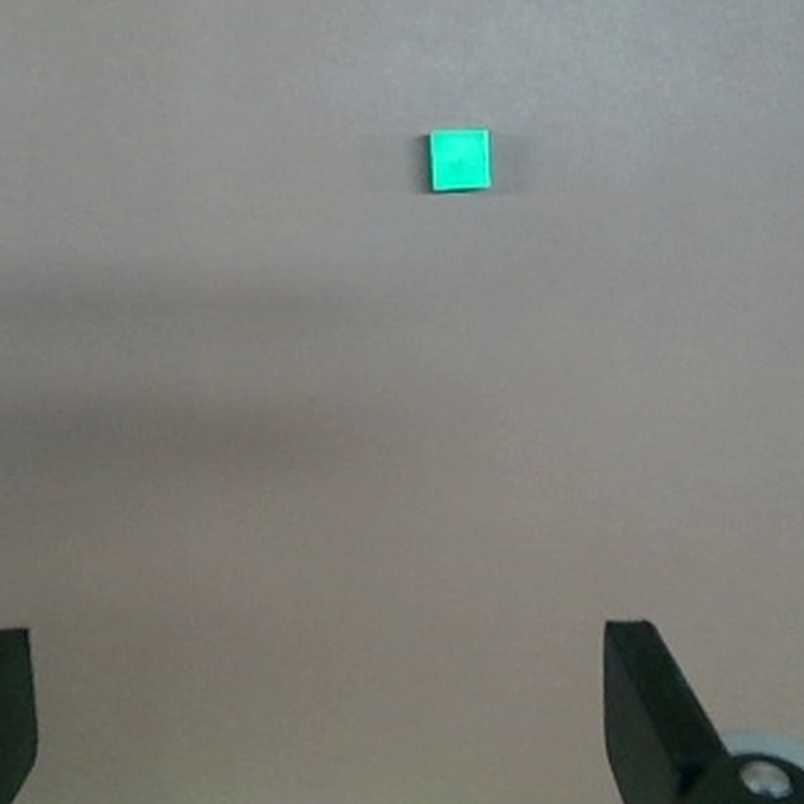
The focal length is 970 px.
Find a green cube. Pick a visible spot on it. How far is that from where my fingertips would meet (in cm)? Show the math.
Where the fingertips would meet: at (320, 642), depth: about 16.4 cm
Green cube: at (459, 154), depth: about 59.6 cm
Ahead = object depth - fingertip depth = 59.6 - 16.4 = 43.2 cm
Right of the fingertips: about 5.7 cm
Down from the fingertips: about -14.3 cm
Straight-line distance = sqrt(ahead^2 + right^2 + down^2) = sqrt(43.2^2 + 5.7^2 + (-14.3)^2) = 45.9 cm
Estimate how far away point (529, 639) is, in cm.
67.4
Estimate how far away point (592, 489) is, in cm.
65.8
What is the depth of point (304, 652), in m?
0.678
